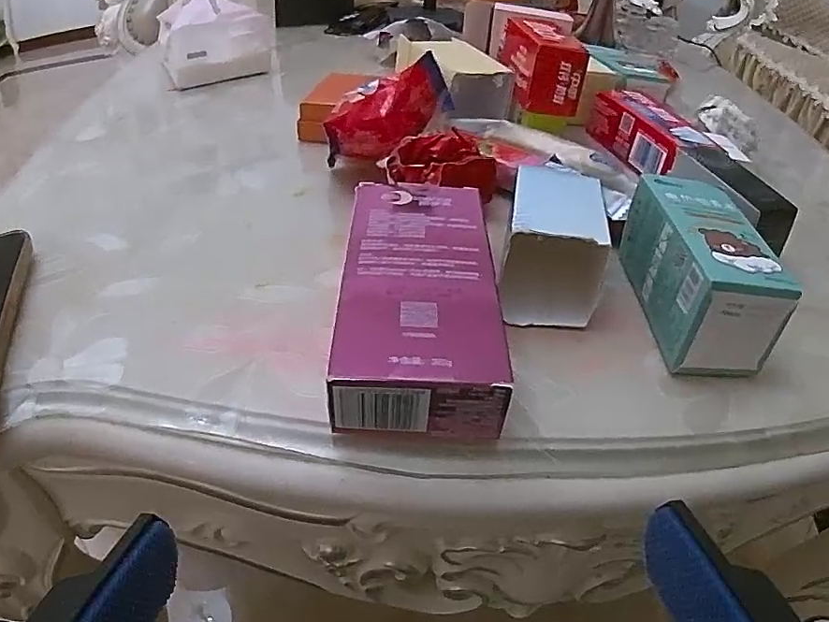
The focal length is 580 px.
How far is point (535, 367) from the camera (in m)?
0.22
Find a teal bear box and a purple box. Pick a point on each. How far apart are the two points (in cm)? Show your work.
Teal bear box: pixel (719, 296), depth ≈ 18.9 cm
Purple box: pixel (417, 339), depth ≈ 18.4 cm
Difference in the image plane ≈ 11.2 cm
Depth difference = 18.9 - 18.4 = 0.5 cm
Distance = √(difference in the image plane² + depth difference²) = √(11.2² + 0.5²) = 11.2 cm
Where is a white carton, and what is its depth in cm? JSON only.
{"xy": [558, 250], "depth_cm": 21.3}
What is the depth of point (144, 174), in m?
0.32
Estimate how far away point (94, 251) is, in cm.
26.3
